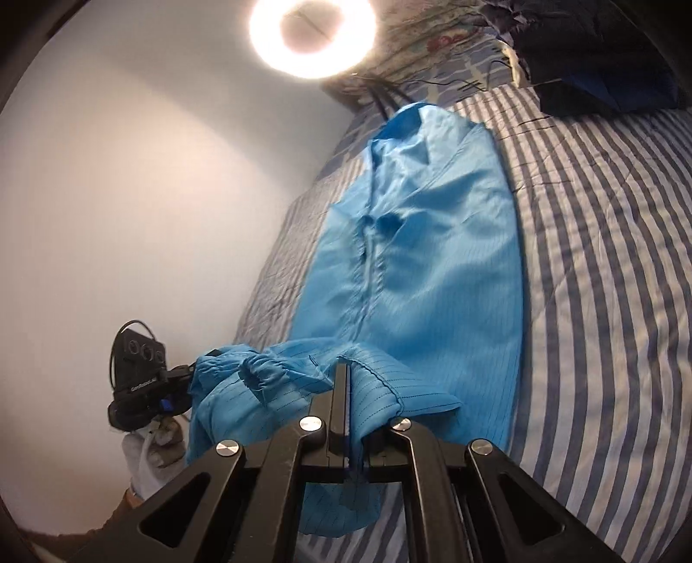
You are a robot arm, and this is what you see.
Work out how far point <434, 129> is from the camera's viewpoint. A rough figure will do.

about 0.35 meters

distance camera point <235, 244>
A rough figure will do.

about 0.59 meters

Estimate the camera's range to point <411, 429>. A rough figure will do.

about 0.08 meters

